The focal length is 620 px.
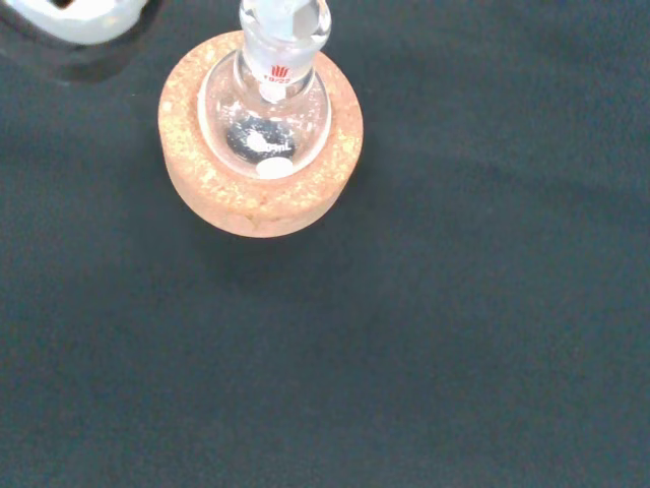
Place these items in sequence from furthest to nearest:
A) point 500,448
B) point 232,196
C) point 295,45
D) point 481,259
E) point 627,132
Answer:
point 627,132
point 481,259
point 500,448
point 232,196
point 295,45

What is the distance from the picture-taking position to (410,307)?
0.259 metres

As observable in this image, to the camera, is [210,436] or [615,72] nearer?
[210,436]

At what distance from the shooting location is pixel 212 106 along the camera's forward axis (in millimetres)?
226

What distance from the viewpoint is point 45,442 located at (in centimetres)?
21.9

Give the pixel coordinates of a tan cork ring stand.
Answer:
(260, 198)

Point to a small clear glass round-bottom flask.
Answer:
(267, 120)

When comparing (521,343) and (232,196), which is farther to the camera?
(521,343)

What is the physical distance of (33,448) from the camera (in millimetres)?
218

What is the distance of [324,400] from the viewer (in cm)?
24.2

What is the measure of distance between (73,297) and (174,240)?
0.042 meters

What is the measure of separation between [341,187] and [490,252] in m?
0.076

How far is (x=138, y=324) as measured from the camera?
236 mm

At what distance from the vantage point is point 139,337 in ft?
0.771

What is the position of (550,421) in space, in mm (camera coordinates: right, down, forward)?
(92, 73, 258)

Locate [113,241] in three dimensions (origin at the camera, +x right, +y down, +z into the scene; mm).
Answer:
(-84, -1, 243)

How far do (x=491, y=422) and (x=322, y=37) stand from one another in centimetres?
16.4

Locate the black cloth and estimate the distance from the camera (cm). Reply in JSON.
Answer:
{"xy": [458, 336], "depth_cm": 26.0}

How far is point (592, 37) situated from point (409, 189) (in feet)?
0.440

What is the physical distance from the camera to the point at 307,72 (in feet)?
0.686
